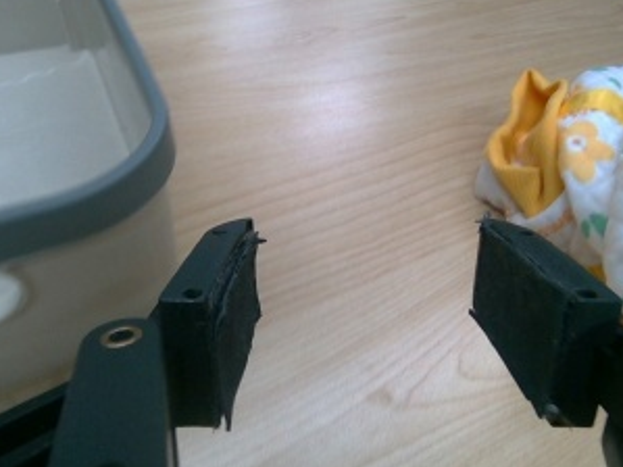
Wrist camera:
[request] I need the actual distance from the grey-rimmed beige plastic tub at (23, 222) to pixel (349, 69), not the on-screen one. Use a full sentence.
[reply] In the real scene, the grey-rimmed beige plastic tub at (23, 222) and pixel (349, 69) are separated by 10.6 inches, point to point.
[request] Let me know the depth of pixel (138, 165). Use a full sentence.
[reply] From where the picture was taken, pixel (138, 165) is about 5.5 inches away.
